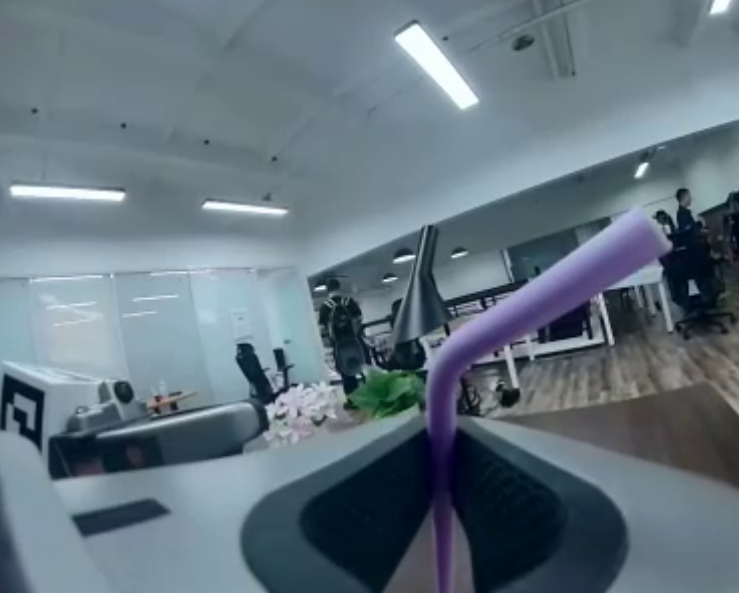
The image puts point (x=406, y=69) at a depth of 2.88 m.
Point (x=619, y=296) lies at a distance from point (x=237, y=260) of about 6.81 m.
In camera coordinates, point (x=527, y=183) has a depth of 3.24 m.
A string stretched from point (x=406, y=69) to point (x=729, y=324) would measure 4.42 m.
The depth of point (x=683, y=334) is 1.90 m.
